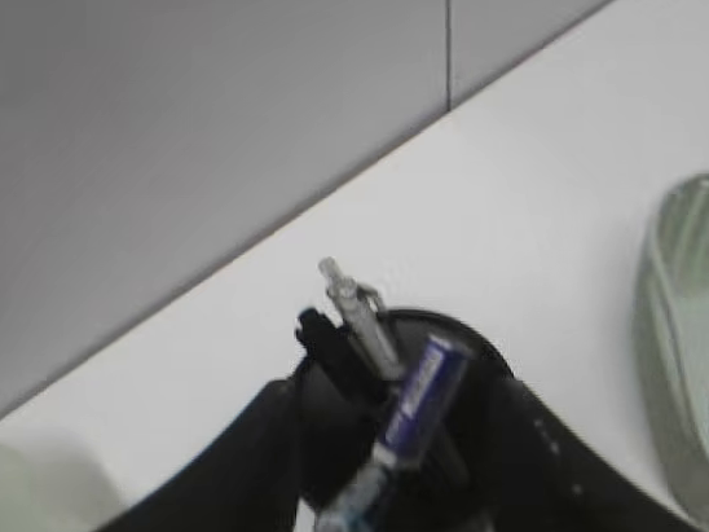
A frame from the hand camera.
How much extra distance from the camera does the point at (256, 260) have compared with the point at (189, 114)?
I'd say 87 millimetres.
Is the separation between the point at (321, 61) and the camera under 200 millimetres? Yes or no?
no
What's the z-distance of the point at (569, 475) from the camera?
Close to 84 millimetres.
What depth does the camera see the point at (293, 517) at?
It's 114 millimetres away.
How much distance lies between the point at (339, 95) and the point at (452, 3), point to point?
Looks like 78 millimetres.
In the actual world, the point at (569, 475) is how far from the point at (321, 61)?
About 259 millimetres apart.
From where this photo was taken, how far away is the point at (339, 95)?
Around 330 millimetres.
